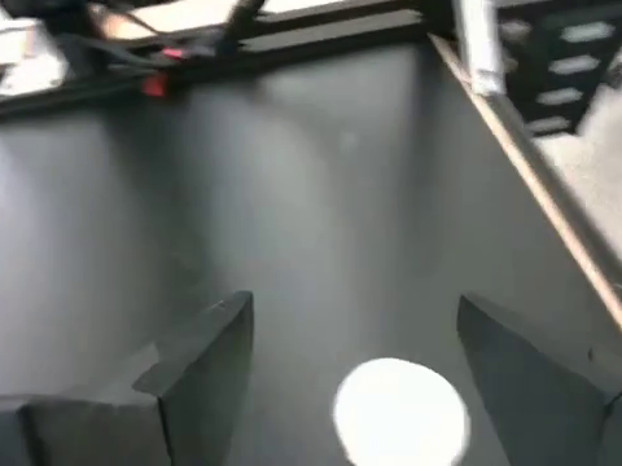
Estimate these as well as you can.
Q1. Lining up with the white cap at (401, 416) — what's the left/right and up/down move for the gripper? Use metres. Format: JSON Count right and up as positive.
A1. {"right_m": 0.022, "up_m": -0.068}

Q2. How far forward until the jaws are level with the white cap at (401, 416)? Use metres. Format: JSON
A2. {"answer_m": 0.035}

